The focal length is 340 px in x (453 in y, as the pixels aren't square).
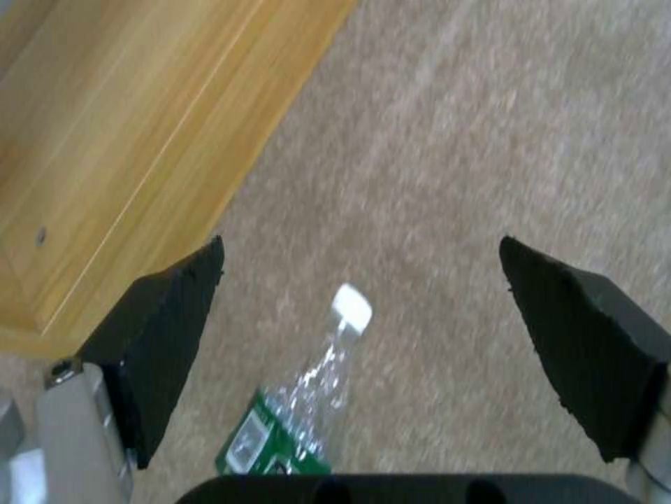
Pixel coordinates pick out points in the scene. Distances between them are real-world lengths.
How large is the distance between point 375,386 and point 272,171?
21.5 centimetres

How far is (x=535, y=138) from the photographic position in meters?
0.30

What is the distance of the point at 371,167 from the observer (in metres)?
0.35

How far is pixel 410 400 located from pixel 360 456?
0.185ft

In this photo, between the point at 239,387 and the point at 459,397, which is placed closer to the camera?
the point at 459,397

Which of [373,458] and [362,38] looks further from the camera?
[362,38]

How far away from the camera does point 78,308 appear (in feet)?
1.00

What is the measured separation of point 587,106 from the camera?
293 mm

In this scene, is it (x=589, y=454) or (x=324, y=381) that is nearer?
(x=589, y=454)

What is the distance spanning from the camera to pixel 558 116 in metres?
0.30

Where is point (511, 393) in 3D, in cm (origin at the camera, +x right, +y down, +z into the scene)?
(13.5, 8.4, 26.1)

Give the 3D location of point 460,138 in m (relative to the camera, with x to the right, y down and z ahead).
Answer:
(0.119, -0.081, 0.327)

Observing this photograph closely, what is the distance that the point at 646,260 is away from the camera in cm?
25.1

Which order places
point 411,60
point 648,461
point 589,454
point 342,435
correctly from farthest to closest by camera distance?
point 411,60
point 342,435
point 589,454
point 648,461

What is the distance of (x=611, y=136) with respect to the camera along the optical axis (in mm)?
281

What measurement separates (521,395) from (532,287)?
0.19 metres

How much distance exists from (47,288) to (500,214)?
1.308 ft

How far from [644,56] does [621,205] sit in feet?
0.35

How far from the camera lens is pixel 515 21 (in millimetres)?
337

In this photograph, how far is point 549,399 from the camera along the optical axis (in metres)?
0.25

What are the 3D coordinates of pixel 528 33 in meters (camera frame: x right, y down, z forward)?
(0.187, -0.160, 0.329)

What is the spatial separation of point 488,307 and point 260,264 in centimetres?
23.2

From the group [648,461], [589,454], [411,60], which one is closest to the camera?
[648,461]
